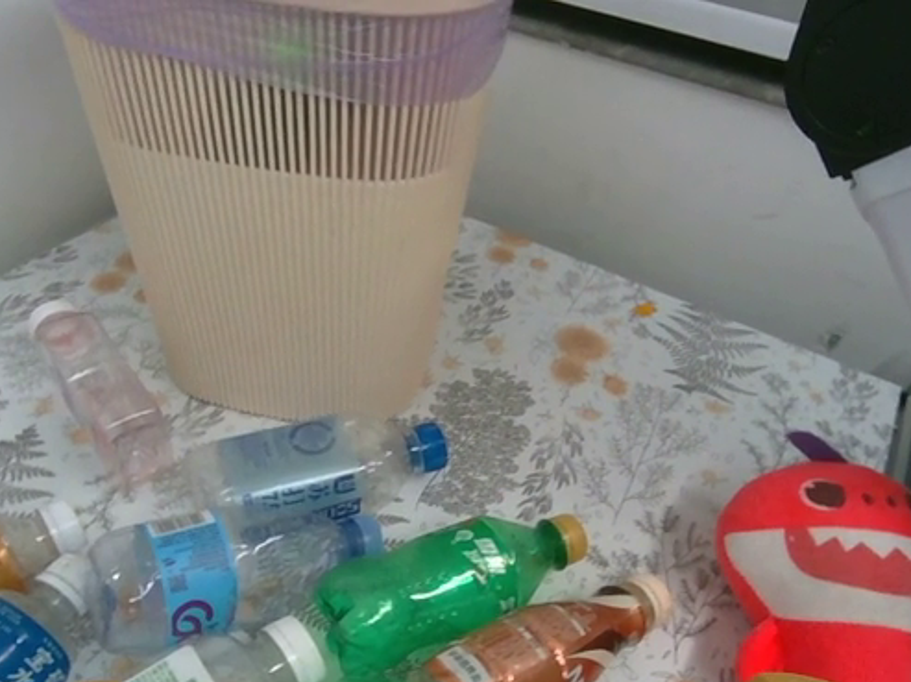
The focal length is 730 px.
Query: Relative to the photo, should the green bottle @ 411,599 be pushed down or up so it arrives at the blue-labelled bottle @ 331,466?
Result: Up.
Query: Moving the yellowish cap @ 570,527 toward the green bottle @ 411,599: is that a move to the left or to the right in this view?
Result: Left.
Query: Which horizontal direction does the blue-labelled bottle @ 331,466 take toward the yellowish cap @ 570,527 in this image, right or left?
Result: Right.
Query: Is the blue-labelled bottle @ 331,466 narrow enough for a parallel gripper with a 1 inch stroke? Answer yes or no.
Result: No.
